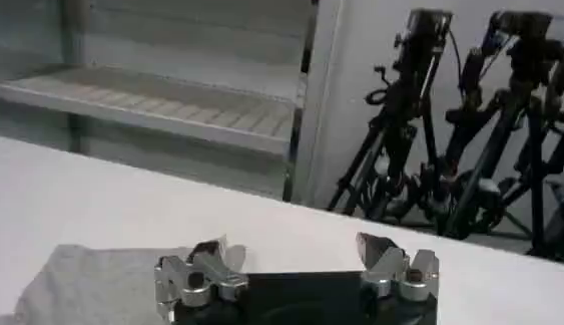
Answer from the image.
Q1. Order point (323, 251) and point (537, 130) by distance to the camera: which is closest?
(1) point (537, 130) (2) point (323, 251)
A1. 2

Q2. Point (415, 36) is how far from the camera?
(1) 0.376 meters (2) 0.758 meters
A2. 2

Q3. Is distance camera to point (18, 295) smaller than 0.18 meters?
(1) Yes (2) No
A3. 2

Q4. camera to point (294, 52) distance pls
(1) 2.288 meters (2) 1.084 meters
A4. 2

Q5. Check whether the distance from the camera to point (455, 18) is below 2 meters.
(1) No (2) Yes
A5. 2

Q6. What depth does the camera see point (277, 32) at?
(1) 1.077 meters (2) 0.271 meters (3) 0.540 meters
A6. 1

